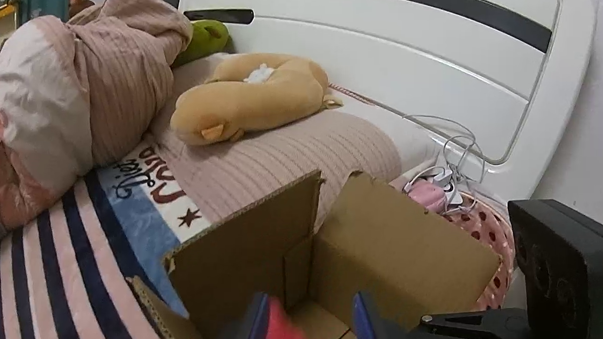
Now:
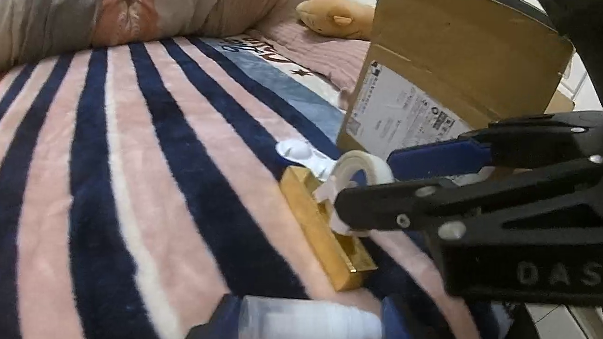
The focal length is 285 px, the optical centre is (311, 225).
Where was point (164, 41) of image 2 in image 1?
[66, 200]
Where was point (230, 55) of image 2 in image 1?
[121, 211]
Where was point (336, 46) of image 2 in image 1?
[215, 169]
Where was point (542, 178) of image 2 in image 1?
moved
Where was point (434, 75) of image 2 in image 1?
out of view
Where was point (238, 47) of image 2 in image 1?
[132, 183]
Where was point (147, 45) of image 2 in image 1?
[52, 216]
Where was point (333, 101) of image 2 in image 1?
hidden
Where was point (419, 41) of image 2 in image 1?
out of view
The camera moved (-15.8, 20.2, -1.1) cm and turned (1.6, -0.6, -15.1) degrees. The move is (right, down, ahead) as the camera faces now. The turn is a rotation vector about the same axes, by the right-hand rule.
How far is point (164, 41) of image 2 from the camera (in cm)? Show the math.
In image 1: (66, 200)
Lens distortion: too large to triangulate
Estimated depth ~ 41.7 cm
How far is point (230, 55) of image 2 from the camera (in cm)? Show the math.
In image 1: (121, 211)
Lens distortion: too large to triangulate
Estimated depth ~ 41.5 cm
